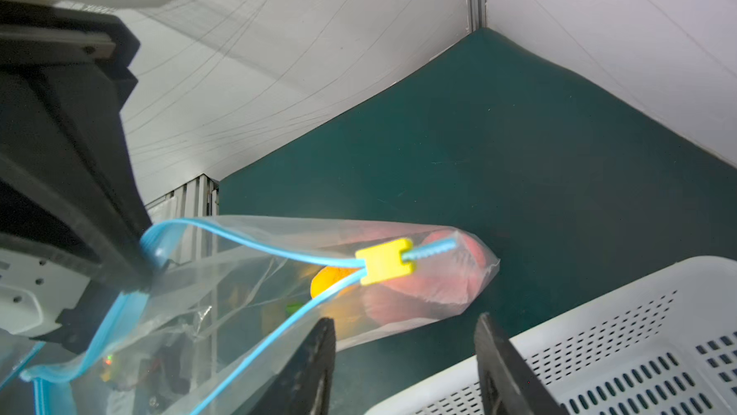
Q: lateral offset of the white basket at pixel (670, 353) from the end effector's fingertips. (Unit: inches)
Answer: 10.6 inches right
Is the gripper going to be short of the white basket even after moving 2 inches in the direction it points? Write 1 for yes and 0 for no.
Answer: 1
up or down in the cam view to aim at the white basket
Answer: down
